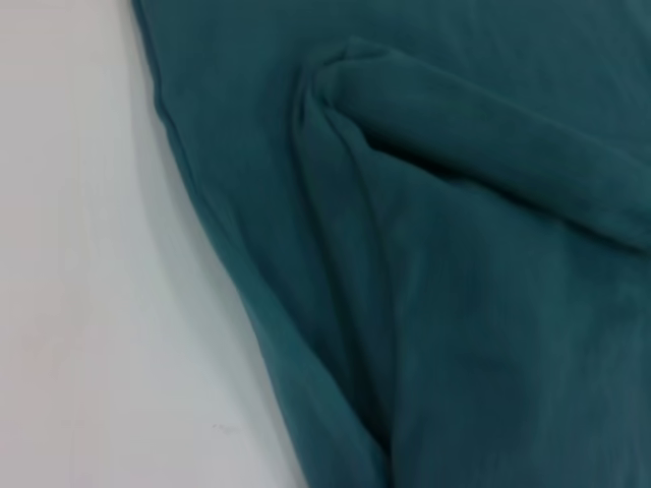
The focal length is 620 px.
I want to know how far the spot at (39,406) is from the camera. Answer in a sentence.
The depth of the spot at (39,406) is 182 millimetres.

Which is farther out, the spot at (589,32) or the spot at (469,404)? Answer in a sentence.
Of the spot at (589,32) and the spot at (469,404), the one farther from the camera is the spot at (589,32).

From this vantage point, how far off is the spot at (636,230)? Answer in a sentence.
The distance from the camera to the spot at (636,230) is 284 millimetres.

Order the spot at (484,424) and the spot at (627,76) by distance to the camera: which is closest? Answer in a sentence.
For the spot at (484,424) versus the spot at (627,76), closer to the camera is the spot at (484,424).

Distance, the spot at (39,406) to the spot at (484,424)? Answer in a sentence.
Measured point to point, the spot at (39,406) and the spot at (484,424) are 142 millimetres apart.

